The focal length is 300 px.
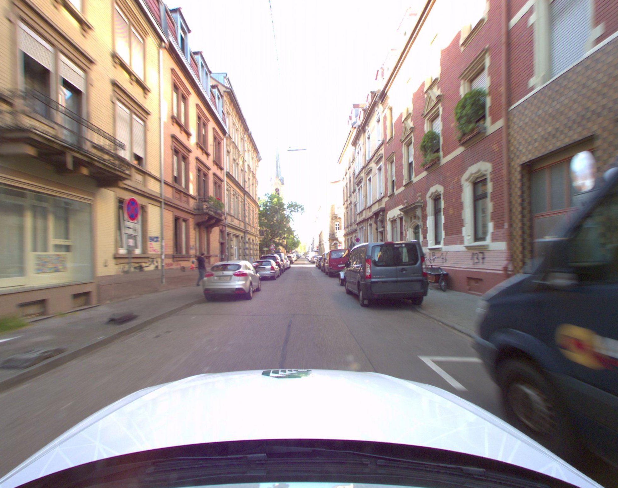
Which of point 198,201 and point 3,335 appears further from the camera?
point 198,201

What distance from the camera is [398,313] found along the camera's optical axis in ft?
26.8

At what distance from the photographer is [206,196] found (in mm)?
19909

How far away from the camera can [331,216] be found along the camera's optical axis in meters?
59.6

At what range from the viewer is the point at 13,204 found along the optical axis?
6.83 metres

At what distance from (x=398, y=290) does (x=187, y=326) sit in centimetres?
572

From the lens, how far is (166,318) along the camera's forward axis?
7.85m

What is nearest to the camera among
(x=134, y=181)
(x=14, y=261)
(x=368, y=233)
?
(x=14, y=261)

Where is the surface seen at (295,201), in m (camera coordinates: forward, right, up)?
(54.93, -2.69, 7.41)

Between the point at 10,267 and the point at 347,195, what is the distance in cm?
3439

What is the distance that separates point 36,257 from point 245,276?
5945 mm

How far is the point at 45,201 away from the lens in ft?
25.5

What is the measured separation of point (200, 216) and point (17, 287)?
10.9m

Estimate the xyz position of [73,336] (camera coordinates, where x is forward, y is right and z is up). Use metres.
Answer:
(5.51, -4.62, -1.78)

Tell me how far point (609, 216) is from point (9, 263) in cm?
1017

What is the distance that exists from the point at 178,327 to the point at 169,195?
9.14 metres

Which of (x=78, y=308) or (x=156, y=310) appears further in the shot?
(x=78, y=308)

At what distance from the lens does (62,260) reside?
818cm

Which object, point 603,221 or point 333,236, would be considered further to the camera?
point 333,236

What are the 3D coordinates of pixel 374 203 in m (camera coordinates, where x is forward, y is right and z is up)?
(24.56, 5.00, 3.09)

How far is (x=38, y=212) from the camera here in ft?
24.8

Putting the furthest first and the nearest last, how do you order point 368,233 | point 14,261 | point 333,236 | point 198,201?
point 333,236
point 368,233
point 198,201
point 14,261

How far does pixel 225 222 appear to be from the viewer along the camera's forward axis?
24278 millimetres
